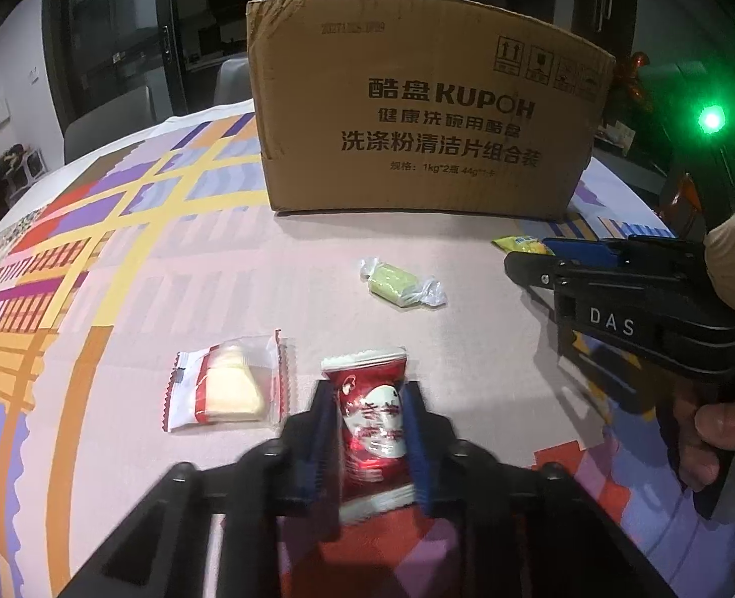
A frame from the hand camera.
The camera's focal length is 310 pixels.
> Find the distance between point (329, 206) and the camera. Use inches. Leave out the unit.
8.2
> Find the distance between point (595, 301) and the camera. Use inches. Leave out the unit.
3.5
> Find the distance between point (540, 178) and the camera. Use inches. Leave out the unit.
7.3
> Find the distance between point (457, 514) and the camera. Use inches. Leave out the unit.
2.3
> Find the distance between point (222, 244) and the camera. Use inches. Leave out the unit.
7.6
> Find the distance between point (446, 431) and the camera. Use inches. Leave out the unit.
3.3
